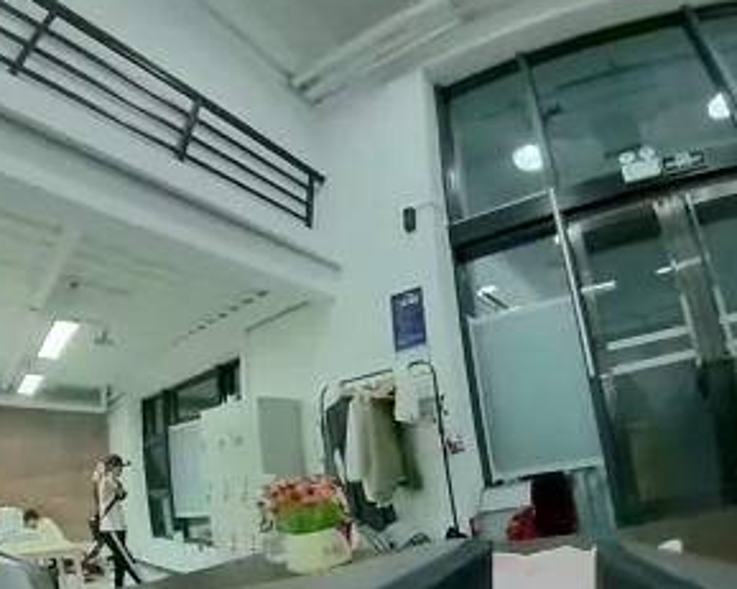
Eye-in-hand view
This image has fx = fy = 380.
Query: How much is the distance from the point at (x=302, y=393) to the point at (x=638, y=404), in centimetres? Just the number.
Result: 278
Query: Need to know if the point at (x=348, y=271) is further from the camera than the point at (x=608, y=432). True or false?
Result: true
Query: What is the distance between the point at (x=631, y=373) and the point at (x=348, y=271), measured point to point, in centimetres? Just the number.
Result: 244
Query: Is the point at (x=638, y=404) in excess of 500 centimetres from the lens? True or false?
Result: false
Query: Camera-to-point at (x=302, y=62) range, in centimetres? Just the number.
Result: 421
